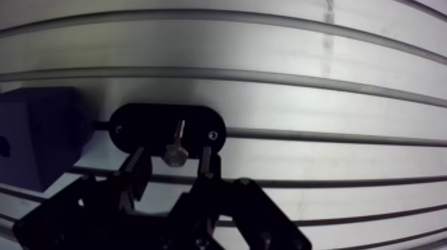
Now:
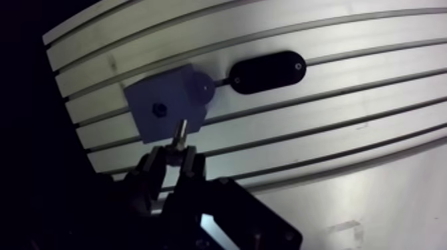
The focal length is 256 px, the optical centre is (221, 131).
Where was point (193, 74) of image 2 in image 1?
[70, 103]
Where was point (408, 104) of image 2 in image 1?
[362, 214]
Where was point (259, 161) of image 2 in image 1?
hidden
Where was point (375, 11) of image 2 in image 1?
[361, 83]
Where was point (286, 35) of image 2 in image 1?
[213, 83]
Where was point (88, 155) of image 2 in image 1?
out of view
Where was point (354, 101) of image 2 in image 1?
[288, 199]
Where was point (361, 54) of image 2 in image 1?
[319, 138]
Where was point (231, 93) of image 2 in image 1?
[114, 143]
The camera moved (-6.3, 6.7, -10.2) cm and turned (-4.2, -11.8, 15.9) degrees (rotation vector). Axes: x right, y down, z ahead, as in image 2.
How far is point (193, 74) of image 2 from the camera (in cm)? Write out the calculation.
In image 1: (70, 103)
Lens distortion: too large to triangulate
Estimated depth ≈ 33.1 cm
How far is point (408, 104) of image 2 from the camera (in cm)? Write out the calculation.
In image 1: (362, 214)
Lens distortion: too large to triangulate
Estimated depth ≈ 32.1 cm
